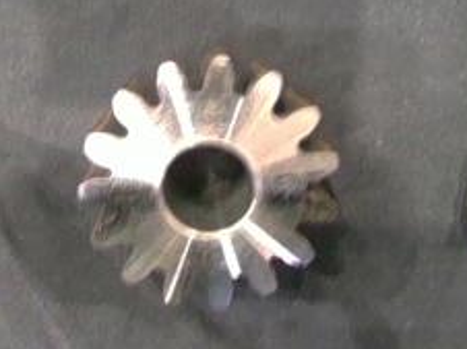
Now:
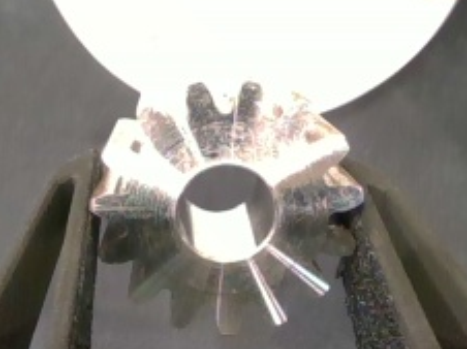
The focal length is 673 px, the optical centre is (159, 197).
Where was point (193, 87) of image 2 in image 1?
moved
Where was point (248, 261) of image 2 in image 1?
moved
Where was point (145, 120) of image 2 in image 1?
moved
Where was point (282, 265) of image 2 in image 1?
moved
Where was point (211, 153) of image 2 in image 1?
moved
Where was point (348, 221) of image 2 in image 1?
on the gripper
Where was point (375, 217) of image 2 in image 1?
on the gripper
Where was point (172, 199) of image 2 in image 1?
moved
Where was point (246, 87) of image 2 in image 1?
moved
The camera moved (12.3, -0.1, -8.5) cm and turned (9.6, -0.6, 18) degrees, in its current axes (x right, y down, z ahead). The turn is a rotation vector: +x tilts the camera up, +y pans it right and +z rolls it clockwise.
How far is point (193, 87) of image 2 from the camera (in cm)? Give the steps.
Match in image 1: it moved, so can't triangulate
Depth by eye ~ 10.1 cm
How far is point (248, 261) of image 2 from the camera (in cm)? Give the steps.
Match in image 1: it moved, so can't triangulate
Depth by eye ~ 10.6 cm
